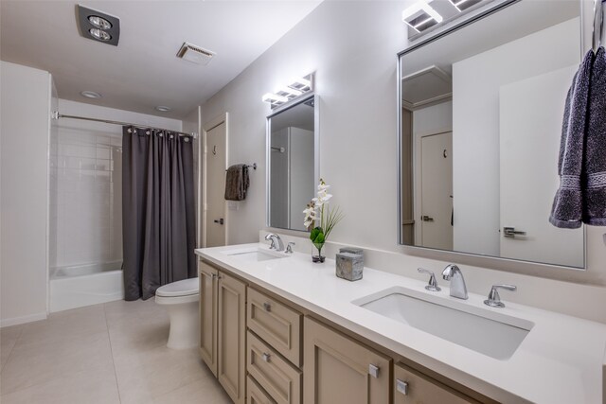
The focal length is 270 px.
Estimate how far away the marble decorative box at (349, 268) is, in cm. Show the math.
Edge pixels: (349, 252), (349, 281)
Actual size ≈ 12.3 cm
Size in the image = 281 - 252 = 29 px
Distance = focal length × actual size / size in the image = 270 × 12.3 / 29 = 114.5 cm
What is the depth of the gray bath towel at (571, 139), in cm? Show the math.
Edge pixels: (587, 52), (576, 228)
Actual size ≈ 39.4 cm
Size in the image = √((587 - 576)² + (228 - 52)²) = 176 px
Distance = focal length × actual size / size in the image = 270 × 39.4 / 176 = 60.4 cm
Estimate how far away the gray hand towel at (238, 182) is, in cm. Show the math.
Edge pixels: (238, 164), (236, 201)
Actual size ≈ 33.9 cm
Size in the image = √((238 - 236)² + (201 - 164)²) = 37 px
Distance = focal length × actual size / size in the image = 270 × 33.9 / 37 = 247.4 cm
